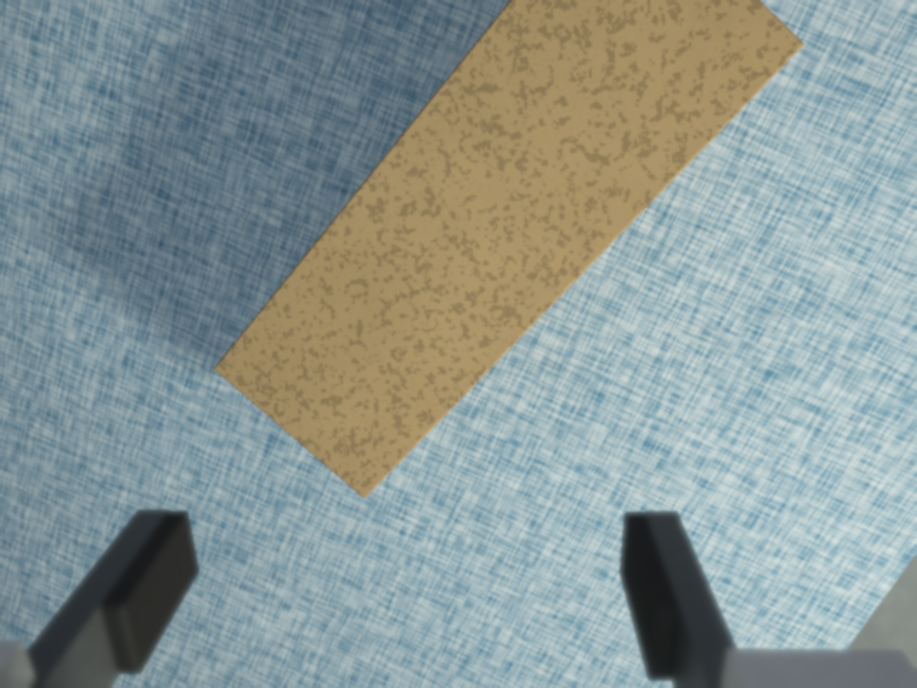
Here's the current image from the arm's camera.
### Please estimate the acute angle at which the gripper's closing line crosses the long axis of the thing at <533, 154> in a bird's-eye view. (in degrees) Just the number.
48

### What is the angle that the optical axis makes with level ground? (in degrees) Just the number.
73

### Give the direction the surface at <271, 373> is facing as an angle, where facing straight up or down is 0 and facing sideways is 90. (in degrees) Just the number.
0

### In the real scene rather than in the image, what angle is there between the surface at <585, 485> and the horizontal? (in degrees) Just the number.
0

